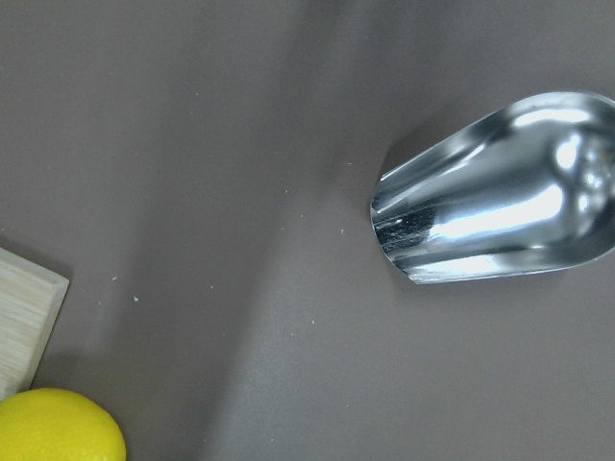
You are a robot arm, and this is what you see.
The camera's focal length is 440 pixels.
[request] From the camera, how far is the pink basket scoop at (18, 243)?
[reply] I'd need a view that shows the pink basket scoop, and this one doesn't.
